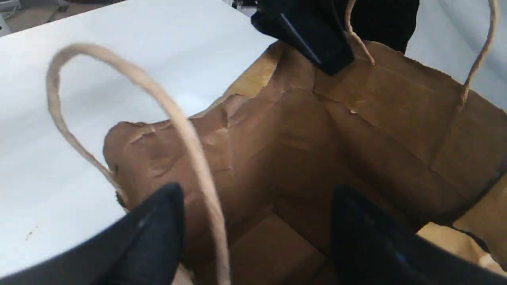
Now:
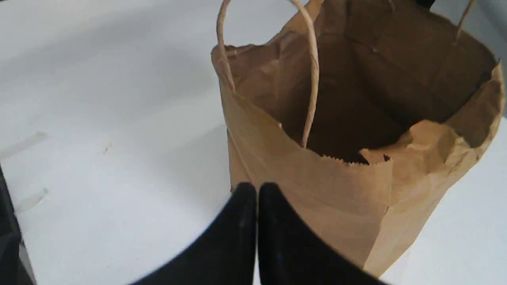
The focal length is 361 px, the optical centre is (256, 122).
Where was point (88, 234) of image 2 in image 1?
out of view
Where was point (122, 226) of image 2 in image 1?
out of view
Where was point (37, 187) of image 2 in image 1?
out of view
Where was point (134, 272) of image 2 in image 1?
out of view
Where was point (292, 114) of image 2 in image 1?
[254, 190]
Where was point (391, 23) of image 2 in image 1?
[373, 78]
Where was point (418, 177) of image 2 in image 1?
out of view
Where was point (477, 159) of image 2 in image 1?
out of view
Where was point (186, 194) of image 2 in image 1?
out of view
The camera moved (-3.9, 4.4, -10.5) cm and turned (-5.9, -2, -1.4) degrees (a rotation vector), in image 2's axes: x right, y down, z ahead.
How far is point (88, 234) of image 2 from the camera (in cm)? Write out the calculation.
Match in image 1: out of view, so can't triangulate
Depth by eye ≈ 48.7 cm
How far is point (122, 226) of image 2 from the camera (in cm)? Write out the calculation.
Match in image 1: out of view, so can't triangulate
Depth by eye ≈ 49.6 cm
